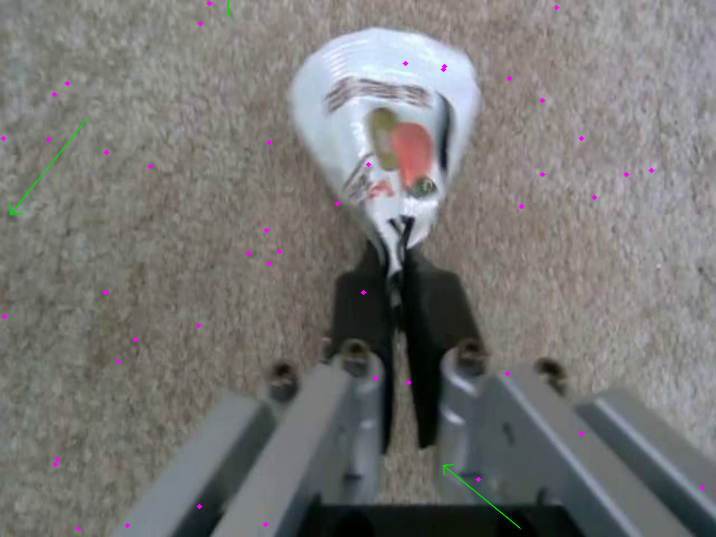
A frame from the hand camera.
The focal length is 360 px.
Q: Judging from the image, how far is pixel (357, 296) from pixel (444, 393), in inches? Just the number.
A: 1.3
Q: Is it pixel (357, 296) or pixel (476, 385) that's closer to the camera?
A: pixel (476, 385)
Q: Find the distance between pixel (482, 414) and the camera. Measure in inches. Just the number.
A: 3.4
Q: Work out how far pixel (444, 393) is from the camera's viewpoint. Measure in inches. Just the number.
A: 3.6
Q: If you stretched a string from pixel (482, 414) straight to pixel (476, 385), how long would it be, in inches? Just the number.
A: 0.2
